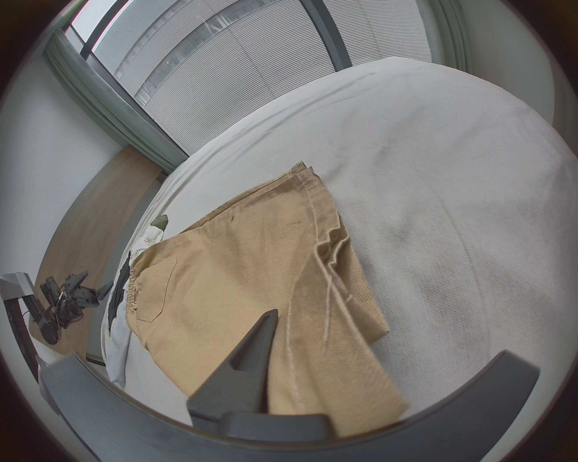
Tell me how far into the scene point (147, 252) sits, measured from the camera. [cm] 25.4 cm
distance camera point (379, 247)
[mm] 117 mm
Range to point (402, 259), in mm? 103 mm
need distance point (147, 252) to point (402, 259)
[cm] 40.9 cm
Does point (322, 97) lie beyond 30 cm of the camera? yep
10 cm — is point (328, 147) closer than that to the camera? nope
